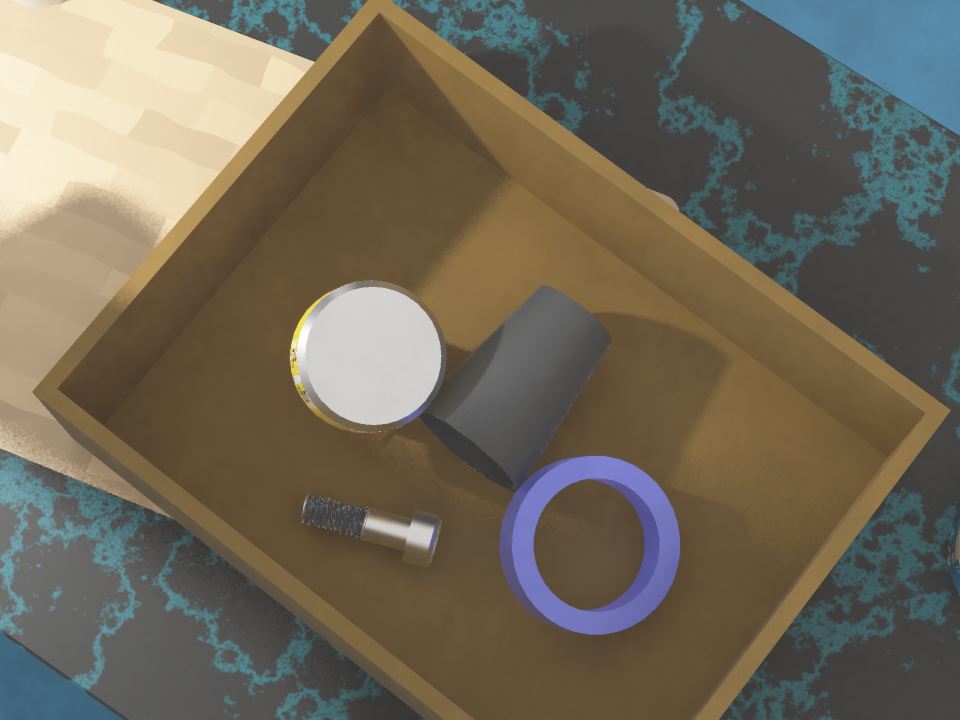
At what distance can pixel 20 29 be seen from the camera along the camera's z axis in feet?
4.481

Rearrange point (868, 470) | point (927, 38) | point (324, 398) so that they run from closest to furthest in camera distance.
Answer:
point (324, 398) → point (868, 470) → point (927, 38)

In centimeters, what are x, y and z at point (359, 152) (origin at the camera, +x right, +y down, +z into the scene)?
(-7.4, -12.8, 134.1)

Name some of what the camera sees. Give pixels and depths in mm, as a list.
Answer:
- can (368, 357): 1208 mm

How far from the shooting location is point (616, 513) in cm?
128.4

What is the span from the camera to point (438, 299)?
1317 millimetres

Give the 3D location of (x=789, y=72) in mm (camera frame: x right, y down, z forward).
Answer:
(194, -180, 1359)

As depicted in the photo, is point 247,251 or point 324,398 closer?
point 324,398

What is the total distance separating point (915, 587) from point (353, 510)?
334mm

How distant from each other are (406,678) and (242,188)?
0.971 ft

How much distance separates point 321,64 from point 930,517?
44.6cm

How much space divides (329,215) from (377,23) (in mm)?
137

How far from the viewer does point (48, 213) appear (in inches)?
52.58

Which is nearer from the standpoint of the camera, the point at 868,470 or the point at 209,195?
the point at 209,195

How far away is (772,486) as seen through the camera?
128.8cm

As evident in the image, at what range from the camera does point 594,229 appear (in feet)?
4.289

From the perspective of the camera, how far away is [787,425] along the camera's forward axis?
51.05 inches

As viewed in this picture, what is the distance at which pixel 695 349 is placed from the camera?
1.309 m
